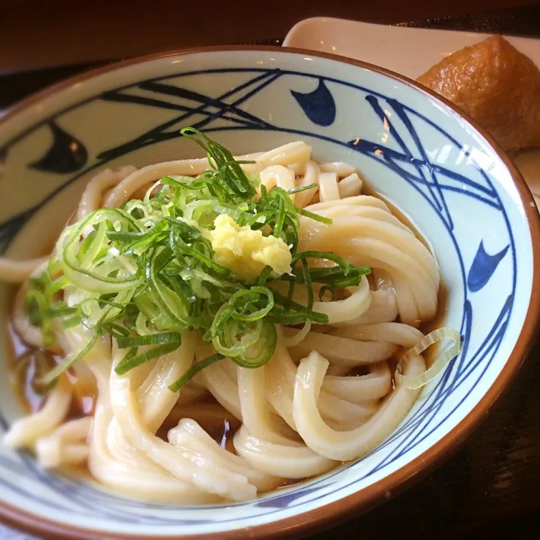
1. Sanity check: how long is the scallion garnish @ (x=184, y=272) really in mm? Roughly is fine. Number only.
95
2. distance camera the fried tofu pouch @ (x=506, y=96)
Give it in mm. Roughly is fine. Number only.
329
